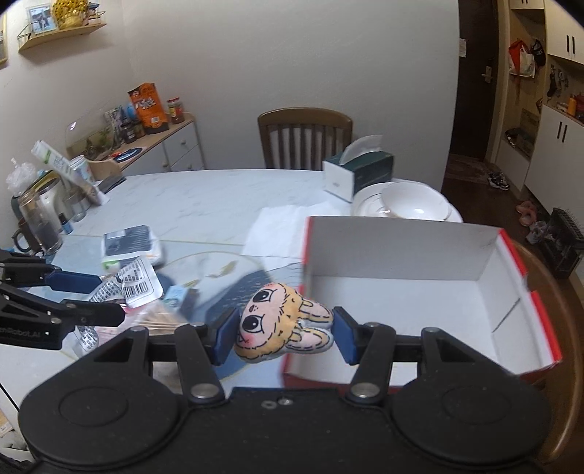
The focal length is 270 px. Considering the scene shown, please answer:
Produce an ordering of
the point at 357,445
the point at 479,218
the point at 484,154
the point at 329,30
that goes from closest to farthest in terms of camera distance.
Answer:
the point at 357,445, the point at 329,30, the point at 479,218, the point at 484,154

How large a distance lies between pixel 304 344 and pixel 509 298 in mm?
308

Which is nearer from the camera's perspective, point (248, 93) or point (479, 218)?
point (248, 93)

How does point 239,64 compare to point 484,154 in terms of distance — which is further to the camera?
point 484,154

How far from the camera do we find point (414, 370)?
27.5cm

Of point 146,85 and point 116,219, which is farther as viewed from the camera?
point 146,85

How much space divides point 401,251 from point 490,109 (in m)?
2.995

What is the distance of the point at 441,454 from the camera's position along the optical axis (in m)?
0.033

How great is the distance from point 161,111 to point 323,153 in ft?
2.653

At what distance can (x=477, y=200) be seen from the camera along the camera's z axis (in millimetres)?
1847

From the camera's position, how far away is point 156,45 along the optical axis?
0.976 metres

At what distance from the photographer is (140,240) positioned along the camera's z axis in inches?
17.71

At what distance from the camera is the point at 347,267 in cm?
38.4

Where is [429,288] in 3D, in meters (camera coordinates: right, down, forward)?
(0.214, 0.059, 0.362)

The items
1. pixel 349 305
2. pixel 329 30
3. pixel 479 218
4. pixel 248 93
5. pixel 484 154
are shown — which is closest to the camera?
pixel 349 305

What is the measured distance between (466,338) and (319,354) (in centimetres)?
20.2

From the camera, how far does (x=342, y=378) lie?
27.8 cm

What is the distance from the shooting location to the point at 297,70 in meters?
1.019

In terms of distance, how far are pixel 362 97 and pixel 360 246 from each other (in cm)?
99.6

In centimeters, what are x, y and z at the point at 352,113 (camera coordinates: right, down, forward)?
(30.5, -61.9, 111.0)

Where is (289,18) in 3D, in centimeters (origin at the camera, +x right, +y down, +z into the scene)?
(1.5, -99.2, 85.1)

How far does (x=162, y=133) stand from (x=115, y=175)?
0.391 meters

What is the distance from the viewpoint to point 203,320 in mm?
361
